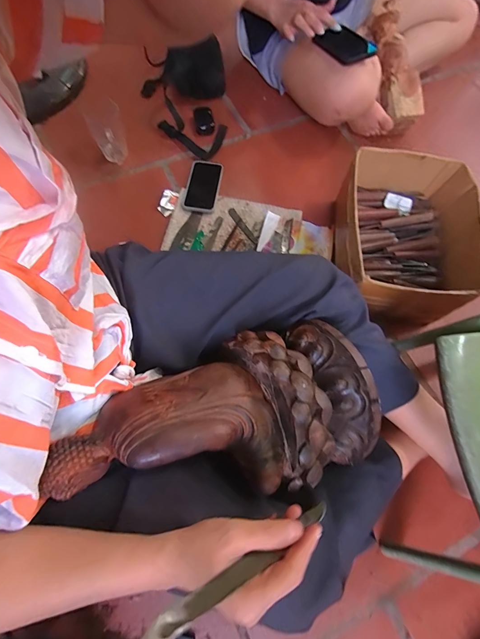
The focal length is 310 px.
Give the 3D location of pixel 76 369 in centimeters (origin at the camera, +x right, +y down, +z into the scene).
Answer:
(-16.7, 5.1, 31.0)

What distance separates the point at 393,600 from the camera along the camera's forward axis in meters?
0.485

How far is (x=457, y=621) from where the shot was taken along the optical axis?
1.576 feet

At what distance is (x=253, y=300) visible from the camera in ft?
1.405

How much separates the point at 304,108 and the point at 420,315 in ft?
1.932

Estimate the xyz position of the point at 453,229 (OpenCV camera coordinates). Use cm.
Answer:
(45.0, -18.9, 66.6)

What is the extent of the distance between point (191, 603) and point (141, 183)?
79.7 cm

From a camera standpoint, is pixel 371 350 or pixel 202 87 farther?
pixel 202 87

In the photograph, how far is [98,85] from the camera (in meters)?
0.885

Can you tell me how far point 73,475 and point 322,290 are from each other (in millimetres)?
364

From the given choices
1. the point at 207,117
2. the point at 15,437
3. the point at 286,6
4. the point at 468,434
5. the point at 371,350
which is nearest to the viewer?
the point at 15,437

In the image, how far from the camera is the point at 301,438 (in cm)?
34.4

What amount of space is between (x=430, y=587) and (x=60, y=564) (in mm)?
575

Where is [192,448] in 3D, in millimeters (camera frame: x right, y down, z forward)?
(-48, 131, 307)

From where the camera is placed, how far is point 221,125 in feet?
2.735

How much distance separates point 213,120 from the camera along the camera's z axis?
832 millimetres

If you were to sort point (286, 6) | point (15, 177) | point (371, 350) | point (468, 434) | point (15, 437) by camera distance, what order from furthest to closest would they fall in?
point (286, 6) → point (371, 350) → point (468, 434) → point (15, 437) → point (15, 177)

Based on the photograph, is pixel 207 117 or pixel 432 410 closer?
pixel 432 410

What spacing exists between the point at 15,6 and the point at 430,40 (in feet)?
3.777

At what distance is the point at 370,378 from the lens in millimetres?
380

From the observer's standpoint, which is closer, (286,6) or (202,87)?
(286,6)

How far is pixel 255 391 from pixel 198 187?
578mm

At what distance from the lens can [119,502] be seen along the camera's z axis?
0.332 meters
